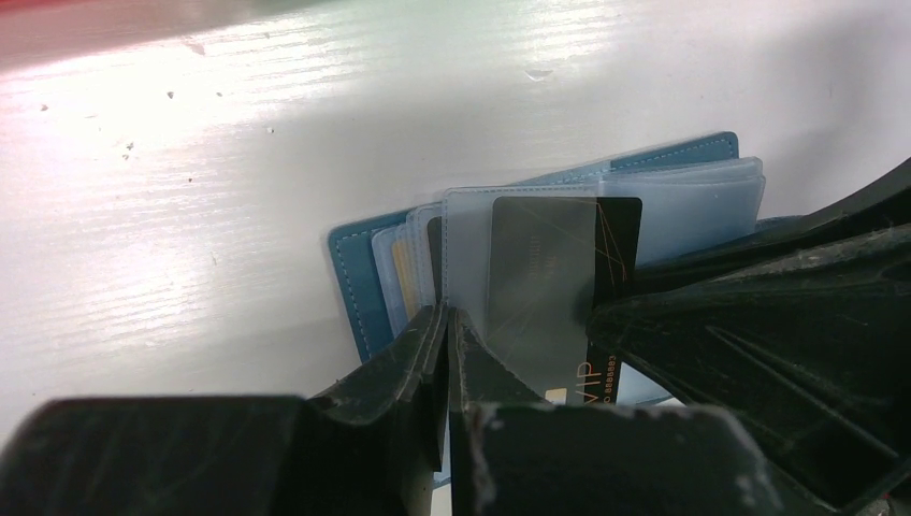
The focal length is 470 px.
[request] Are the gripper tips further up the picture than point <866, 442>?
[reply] Yes.
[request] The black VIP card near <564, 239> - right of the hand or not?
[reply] Yes.
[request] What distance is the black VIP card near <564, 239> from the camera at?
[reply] The z-distance from the camera to the black VIP card near <564, 239> is 15.6 cm.
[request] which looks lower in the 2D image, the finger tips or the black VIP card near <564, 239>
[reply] The finger tips are lower in the 2D image.
